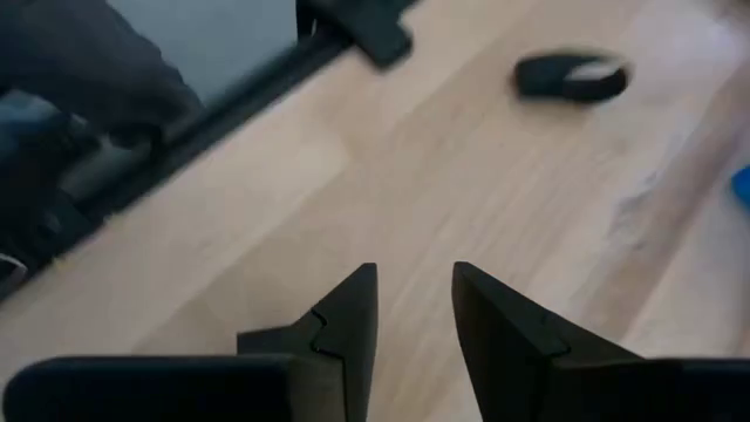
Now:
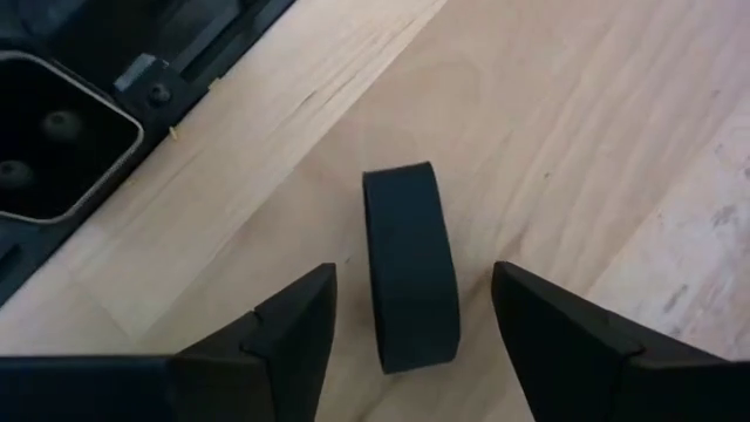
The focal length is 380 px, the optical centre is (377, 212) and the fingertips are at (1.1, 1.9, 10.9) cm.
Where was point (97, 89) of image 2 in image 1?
out of view
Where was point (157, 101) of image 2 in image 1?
[45, 230]
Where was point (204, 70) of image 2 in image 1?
[101, 200]
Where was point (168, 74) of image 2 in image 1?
[62, 202]
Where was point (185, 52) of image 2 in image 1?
[88, 180]
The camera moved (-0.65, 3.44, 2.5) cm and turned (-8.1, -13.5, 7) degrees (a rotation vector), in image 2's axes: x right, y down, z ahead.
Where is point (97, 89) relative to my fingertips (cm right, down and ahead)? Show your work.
Match in image 1: out of view, so can't triangulate
Estimated depth ≈ 10.6 cm
Right of the camera = (x - centre x) × depth / focal length = (97 - 377) × 10.6 / 380 = -7.8 cm
Down from the camera = (y - centre y) × depth / focal length = (89 - 212) × 10.6 / 380 = -3.4 cm
From the fingertips = (right, down, depth) - fingertips = (-7.8, -3.4, 10.6) - (1.1, 1.9, 10.9) = (-8.9, -5.3, -0.3) cm
Between the fingers? no
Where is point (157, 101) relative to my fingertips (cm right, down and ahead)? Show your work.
Match in image 1: (45, 230)
Lens distortion: small
Corrected for the turn = (45, 230) rotated by (8.1, 13.5, -7) degrees = (179, 207)
Shift in y = 207 - 101 = 106 px
Pixels from centre = 207 - 212 = -5 px
Depth = (focal length × move down - pixels from centre × move ahead) / shift = (380 × 3.44 - (-5) × 2.5) / 106 = (1307.2 - (-12.5)) / 106 = 1319.7 / 106 = 12.5 cm
Right of the camera = (x - centre x) × depth / focal length = (157 - 377) × 12.5 / 380 = -7.2 cm
Down from the camera = (y - centre y) × depth / focal length = (101 - 212) × 12.5 / 380 = -3.7 cm
From the fingertips = (right, down, depth) - fingertips = (-7.2, -3.7, 12.5) - (1.1, 1.9, 10.9) = (-8.3, -5.6, 1.6) cm
Between the fingers? no
